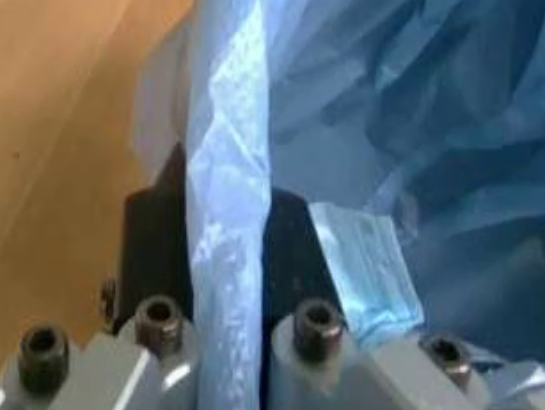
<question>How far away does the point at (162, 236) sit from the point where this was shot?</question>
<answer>I'd say 10.5 centimetres.</answer>
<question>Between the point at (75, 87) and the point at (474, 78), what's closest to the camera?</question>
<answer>The point at (474, 78) is closest.</answer>
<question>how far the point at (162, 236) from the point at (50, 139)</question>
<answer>Around 34.8 centimetres.</answer>
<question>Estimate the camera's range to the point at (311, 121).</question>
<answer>Looks like 24.3 centimetres.</answer>
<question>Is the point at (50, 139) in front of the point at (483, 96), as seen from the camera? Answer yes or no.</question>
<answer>No</answer>
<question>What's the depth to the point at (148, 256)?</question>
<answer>Estimated at 10.2 centimetres.</answer>
